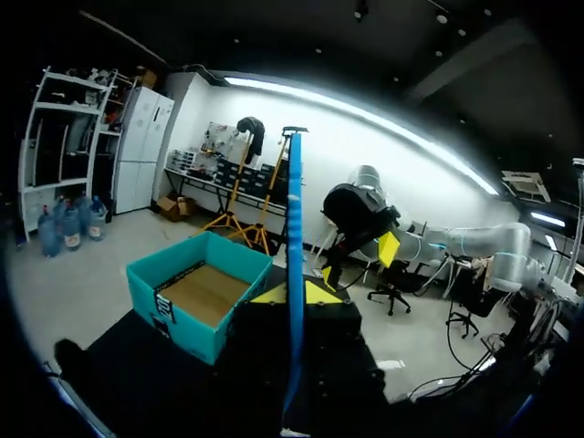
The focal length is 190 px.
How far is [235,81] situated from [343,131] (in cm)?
207.2

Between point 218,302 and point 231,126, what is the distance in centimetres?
329.3

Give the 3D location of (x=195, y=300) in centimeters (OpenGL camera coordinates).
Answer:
(-32.0, -27.4, -50.6)

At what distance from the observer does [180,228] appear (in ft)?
8.30

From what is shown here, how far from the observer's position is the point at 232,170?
9.043ft

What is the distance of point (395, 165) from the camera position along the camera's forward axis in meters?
2.91

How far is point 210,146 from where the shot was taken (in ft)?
10.40

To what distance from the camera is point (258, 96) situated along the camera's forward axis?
2994 mm

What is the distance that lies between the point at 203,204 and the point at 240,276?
3.06 m

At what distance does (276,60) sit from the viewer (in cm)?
256.4

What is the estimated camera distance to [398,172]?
2.92 m

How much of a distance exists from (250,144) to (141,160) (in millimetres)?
1758

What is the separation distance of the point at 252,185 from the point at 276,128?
43.51 inches

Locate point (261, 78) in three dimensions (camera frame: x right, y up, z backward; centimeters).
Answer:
(-59.2, 229.7, -263.1)

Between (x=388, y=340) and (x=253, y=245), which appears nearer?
(x=388, y=340)

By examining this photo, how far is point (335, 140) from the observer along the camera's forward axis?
9.764 feet

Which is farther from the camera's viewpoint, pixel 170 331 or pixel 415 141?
pixel 415 141

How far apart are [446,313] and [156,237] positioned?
14.719 feet

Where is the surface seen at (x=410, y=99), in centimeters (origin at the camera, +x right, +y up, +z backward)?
(191.5, 194.5, -238.3)

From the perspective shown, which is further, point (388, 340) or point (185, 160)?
point (185, 160)

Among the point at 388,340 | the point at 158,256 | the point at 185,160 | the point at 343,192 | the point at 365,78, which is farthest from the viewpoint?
the point at 185,160

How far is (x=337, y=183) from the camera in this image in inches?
120.66

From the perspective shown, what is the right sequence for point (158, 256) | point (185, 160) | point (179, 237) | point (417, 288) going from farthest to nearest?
point (185, 160)
point (179, 237)
point (417, 288)
point (158, 256)
